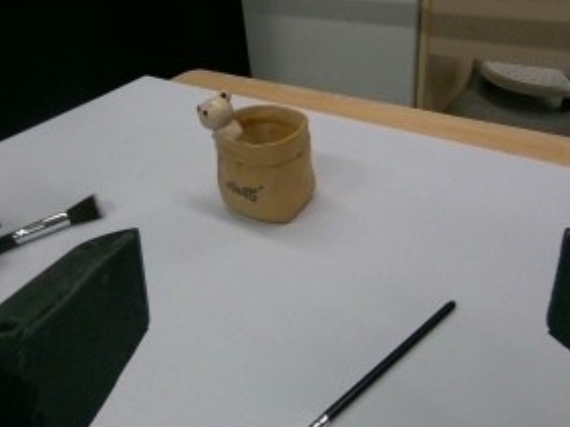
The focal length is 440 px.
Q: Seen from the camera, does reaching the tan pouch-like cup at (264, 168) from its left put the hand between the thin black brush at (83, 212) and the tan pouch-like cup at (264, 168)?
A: yes
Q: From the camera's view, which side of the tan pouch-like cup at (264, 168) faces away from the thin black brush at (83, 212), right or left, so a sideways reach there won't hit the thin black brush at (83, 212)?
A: right
